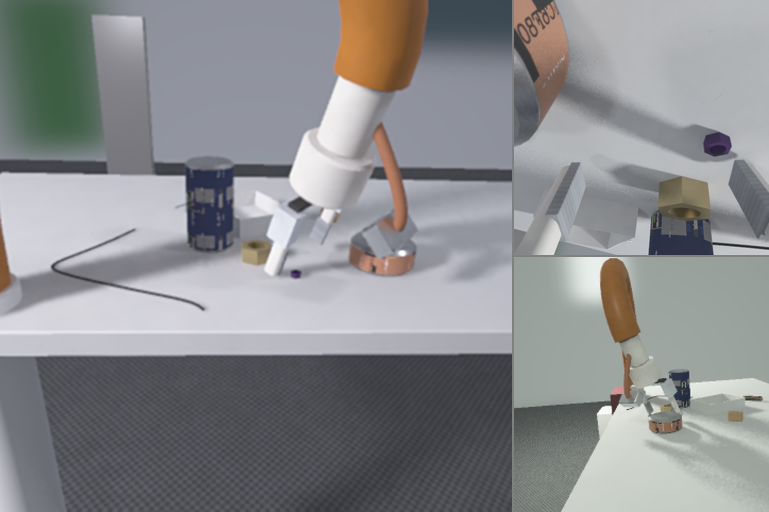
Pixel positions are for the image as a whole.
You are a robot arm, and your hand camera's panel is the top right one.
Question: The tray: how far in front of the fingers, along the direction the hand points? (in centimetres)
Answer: ~3.4 cm

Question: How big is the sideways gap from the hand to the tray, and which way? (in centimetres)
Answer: 5.2 cm left

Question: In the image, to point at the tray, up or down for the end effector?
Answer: Down

